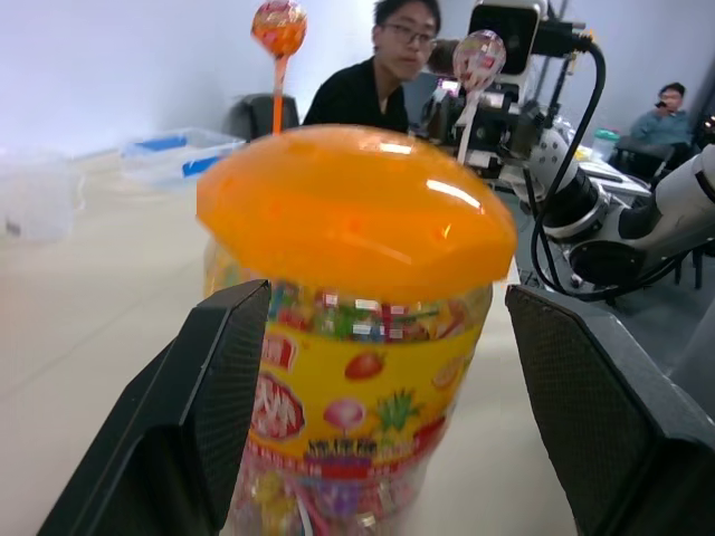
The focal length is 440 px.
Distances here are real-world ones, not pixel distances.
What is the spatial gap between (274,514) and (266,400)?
8.0 cm

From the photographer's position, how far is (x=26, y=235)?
45.8 cm

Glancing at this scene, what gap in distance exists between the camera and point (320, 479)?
152 millimetres

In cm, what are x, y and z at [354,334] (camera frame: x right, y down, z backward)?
(-0.1, 1.8, -12.3)

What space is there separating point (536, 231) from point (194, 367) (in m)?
0.390

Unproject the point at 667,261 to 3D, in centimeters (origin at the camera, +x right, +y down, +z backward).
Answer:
(27.8, -0.7, -39.0)

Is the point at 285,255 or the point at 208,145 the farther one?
the point at 208,145

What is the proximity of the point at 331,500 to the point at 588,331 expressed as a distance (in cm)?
13.1

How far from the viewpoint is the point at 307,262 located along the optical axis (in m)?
0.117

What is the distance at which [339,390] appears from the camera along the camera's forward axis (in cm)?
13.1

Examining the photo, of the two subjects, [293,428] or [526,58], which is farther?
[526,58]

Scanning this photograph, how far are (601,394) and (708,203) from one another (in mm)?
371

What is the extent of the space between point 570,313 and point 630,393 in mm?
19

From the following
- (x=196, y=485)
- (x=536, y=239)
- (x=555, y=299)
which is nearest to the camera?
(x=196, y=485)

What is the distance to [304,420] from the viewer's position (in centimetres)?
13.9

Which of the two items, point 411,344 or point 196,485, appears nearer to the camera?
point 196,485

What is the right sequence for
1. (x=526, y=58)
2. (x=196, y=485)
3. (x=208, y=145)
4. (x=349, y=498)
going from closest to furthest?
(x=196, y=485)
(x=349, y=498)
(x=526, y=58)
(x=208, y=145)

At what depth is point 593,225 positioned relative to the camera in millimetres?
398

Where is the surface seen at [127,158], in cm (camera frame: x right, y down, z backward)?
(-38.1, -18.6, -72.4)

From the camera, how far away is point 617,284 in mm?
412

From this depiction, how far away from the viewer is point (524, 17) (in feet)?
0.889

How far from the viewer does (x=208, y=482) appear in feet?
0.206
